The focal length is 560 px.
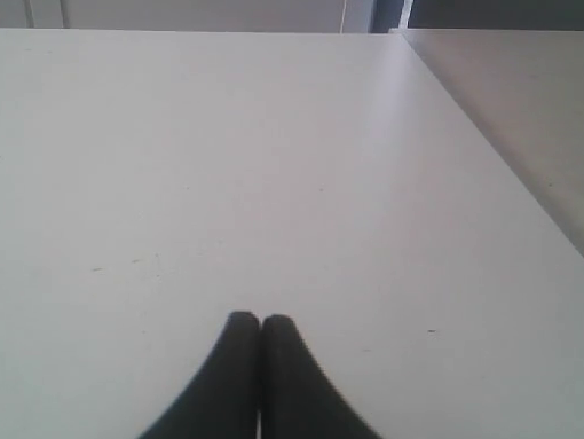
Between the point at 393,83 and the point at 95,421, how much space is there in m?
0.437

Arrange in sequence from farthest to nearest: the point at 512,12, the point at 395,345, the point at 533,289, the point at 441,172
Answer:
the point at 512,12, the point at 441,172, the point at 533,289, the point at 395,345

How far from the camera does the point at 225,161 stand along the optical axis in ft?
1.451

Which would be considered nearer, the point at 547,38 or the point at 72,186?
the point at 72,186

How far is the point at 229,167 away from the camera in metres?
0.434

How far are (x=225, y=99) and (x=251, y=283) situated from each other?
24.5cm

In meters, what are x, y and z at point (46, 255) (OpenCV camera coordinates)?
(-0.152, 0.022, 0.343)

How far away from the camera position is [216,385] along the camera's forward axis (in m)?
0.084

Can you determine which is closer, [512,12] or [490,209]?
[490,209]

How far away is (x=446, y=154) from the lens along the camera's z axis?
47.3 centimetres

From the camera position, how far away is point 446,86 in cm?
61.6

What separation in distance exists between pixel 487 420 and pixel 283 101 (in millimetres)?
339

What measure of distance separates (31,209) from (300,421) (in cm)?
35.2

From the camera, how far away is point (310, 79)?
574 millimetres

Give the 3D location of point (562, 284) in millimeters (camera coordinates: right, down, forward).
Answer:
(166, 40, 361)

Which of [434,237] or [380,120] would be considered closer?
[434,237]

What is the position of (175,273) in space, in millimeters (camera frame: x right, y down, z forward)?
(-70, 33, 340)

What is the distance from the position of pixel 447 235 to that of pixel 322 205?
87mm

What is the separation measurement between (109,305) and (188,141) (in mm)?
185

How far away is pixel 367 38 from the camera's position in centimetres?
67.2

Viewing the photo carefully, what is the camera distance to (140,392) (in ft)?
0.903

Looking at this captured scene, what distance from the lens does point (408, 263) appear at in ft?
1.193

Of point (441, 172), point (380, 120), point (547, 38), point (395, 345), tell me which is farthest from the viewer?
point (547, 38)
